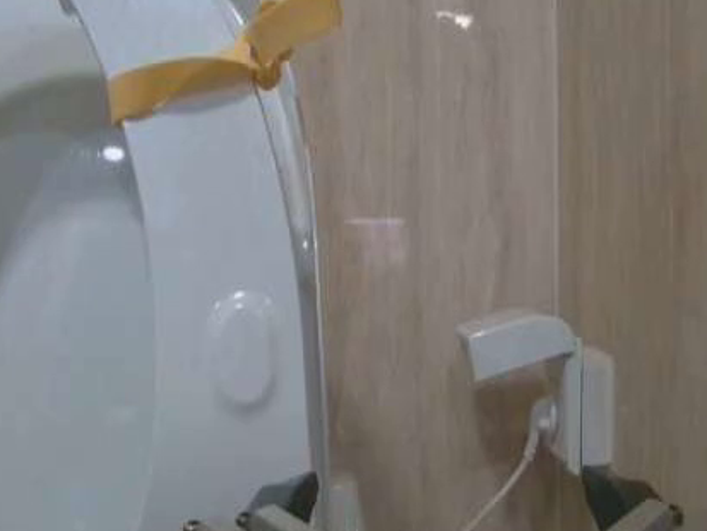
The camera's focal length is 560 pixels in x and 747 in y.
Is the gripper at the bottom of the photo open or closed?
It is open

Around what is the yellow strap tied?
The white, curved, seat-like ring

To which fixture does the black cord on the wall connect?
The cord is white rather than black, and it connects to the white fixture with the projecting cover.

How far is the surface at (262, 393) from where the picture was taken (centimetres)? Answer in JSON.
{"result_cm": 27.9}

